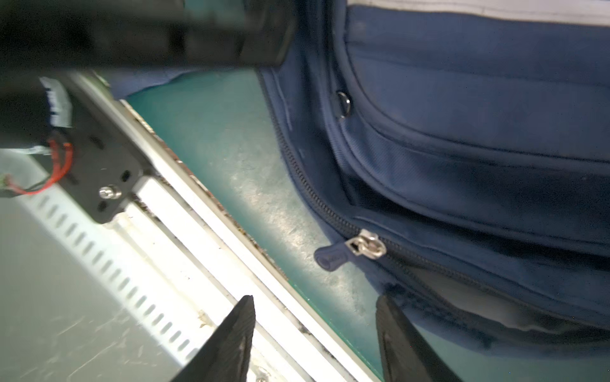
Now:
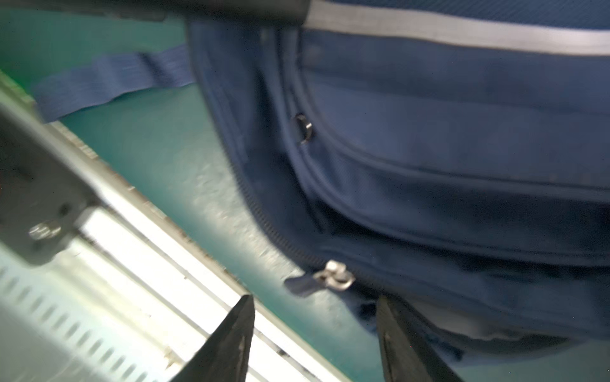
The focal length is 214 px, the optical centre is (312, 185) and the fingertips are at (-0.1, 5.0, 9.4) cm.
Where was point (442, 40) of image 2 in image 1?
[490, 15]
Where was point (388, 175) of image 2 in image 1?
[424, 152]
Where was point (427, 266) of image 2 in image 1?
[458, 247]
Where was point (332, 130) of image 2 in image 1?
[373, 103]
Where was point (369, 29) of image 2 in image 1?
[416, 5]
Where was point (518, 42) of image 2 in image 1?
[575, 15]
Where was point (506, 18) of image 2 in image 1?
out of view
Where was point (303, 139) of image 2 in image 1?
[342, 114]
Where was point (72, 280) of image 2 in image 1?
[127, 239]
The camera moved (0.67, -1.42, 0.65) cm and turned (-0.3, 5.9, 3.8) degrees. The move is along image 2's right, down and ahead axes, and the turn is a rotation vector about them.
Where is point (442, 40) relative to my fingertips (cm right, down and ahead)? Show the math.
In image 1: (490, 15)
Lens distortion: small
Without the rotation = (490, 15) rotated by (0.3, -5.9, -3.8) degrees = (446, 16)
Parallax in y = 16 - 40 = -24 px
Pixels from centre = 16 - 185 = -169 px
Depth = (focal length * move down - pixels from centre * move ahead) / parallax = (214 * (-1.42) - (-169) * 0.65) / (-24) = (-303.88 - (-109.85)) / (-24) = -194.03 / (-24) = 8.1 cm
Right of the camera: about 4.9 cm
Down from the camera: about -5.1 cm
Offset = (right, down, depth) - fingertips = (4.9, -5.1, 8.1) - (-0.1, 5.0, 9.4) = (5.0, -10.1, -1.3) cm
Between the fingers? no
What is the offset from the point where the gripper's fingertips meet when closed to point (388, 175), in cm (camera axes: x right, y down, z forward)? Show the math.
In image 1: (424, 152)
Lens distortion: small
Without the rotation = (424, 152) rotated by (0.3, -5.9, -3.8) degrees = (395, 146)
Parallax in y = 146 - 175 = -29 px
Pixels from centre = 146 - 185 = -39 px
Depth = (focal length * move down - pixels from centre * move ahead) / parallax = (214 * (-1.42) - (-39) * 0.65) / (-29) = (-303.88 - (-25.35)) / (-29) = -278.53 / (-29) = 9.6 cm
Right of the camera = (x - centre x) * depth / focal length = (388 - 312) * 9.6 / 214 = 3.4 cm
Down from the camera = (y - centre y) * depth / focal length = (175 - 185) * 9.6 / 214 = -0.4 cm
Offset = (right, down, depth) - fingertips = (3.4, -0.4, 9.6) - (-0.1, 5.0, 9.4) = (3.5, -5.4, 0.2) cm
Between the fingers? no
